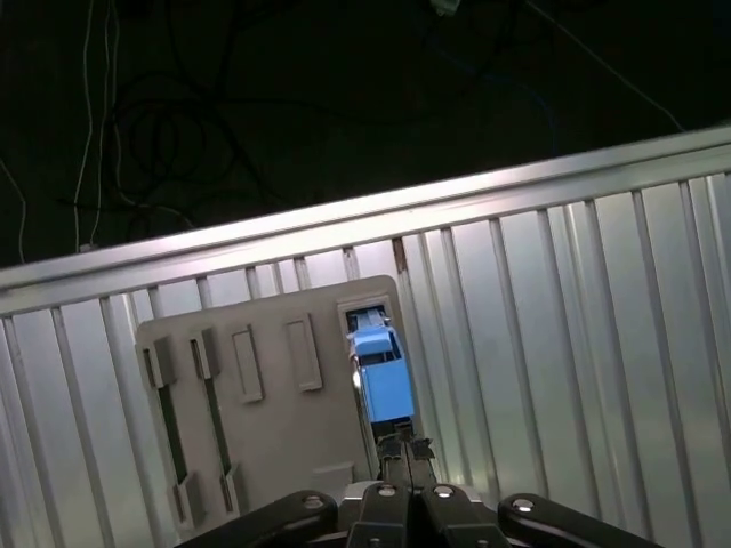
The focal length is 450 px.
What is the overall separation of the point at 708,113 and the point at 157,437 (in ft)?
4.917

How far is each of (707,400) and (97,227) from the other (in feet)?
4.259

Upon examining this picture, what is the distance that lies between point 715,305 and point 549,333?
0.140 metres

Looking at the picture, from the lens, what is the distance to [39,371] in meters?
0.357

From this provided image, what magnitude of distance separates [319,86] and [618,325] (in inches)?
40.17

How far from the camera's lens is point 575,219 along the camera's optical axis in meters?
0.364

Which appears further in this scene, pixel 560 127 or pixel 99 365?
pixel 560 127

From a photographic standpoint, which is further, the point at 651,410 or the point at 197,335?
the point at 651,410

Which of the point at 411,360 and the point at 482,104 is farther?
the point at 482,104

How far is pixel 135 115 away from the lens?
1.171 m

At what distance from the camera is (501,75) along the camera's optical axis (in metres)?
1.186

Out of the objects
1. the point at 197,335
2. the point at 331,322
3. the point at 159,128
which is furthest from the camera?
the point at 159,128

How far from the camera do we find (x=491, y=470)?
1.213 ft

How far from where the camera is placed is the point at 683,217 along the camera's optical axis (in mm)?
366

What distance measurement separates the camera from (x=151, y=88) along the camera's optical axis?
3.829 ft

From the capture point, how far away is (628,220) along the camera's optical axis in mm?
365

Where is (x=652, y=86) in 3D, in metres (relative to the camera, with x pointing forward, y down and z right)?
(1.201, -0.520, 0.773)

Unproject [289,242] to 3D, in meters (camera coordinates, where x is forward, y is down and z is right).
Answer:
(0.360, -0.029, -0.060)

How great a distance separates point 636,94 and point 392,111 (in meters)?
0.662

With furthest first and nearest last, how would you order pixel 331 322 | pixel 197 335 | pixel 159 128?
pixel 159 128 > pixel 331 322 > pixel 197 335

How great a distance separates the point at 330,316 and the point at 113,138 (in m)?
1.110

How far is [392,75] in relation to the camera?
117.5 cm

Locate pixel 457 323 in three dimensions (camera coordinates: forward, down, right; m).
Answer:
(0.365, 0.036, 0.074)
